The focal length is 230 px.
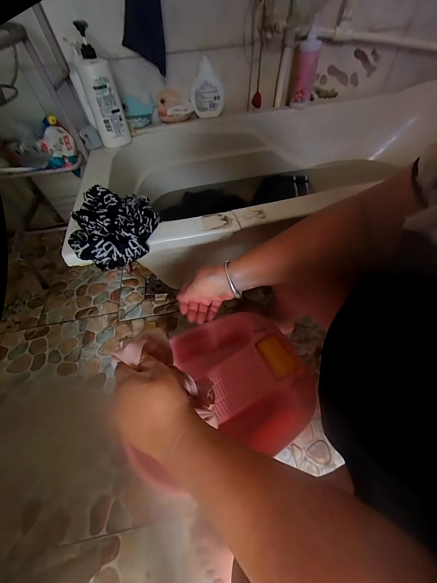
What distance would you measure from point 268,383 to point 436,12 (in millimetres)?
1345

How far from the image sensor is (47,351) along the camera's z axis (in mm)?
794

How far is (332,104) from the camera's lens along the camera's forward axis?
0.96 meters

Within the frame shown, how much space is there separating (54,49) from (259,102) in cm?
69.0

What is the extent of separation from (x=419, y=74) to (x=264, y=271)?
127.3 centimetres

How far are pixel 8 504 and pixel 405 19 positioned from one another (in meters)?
1.89

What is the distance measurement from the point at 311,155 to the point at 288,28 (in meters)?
0.47

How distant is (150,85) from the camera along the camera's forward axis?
2.765 feet

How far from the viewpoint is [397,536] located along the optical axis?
0.504 ft

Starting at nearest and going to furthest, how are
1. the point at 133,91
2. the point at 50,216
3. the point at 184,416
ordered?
the point at 184,416 < the point at 133,91 < the point at 50,216

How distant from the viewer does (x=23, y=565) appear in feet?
1.62

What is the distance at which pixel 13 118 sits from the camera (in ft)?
2.61

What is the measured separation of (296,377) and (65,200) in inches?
48.72

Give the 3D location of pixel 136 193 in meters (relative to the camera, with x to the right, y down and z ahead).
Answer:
(-0.353, -0.425, 0.976)

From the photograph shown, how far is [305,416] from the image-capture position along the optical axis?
52.1 centimetres

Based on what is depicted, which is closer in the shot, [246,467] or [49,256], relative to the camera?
[246,467]

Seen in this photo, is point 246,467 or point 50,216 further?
point 50,216

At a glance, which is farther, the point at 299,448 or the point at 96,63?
the point at 96,63

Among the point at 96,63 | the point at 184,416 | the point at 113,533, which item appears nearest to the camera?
the point at 184,416

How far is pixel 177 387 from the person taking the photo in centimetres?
24.0

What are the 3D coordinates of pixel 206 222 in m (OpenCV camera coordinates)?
(-0.029, -0.161, 0.525)

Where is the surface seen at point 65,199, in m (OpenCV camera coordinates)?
(-0.725, -0.433, 1.066)

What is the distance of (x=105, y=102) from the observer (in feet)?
2.29
